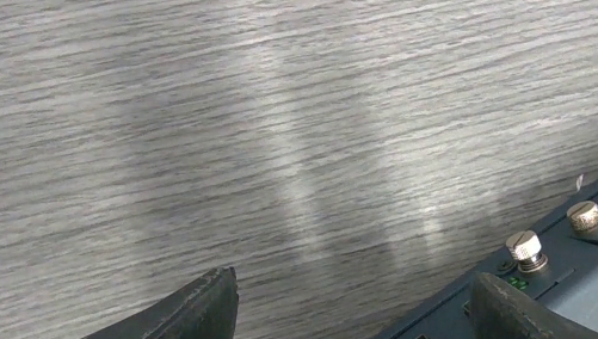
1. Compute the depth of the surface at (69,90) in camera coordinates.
15.7 centimetres
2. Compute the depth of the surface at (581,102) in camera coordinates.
18.2 centimetres
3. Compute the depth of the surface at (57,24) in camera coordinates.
15.6 centimetres
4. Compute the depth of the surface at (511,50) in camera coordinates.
17.7 centimetres
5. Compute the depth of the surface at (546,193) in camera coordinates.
18.1 centimetres
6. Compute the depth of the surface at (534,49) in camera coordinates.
17.8 centimetres
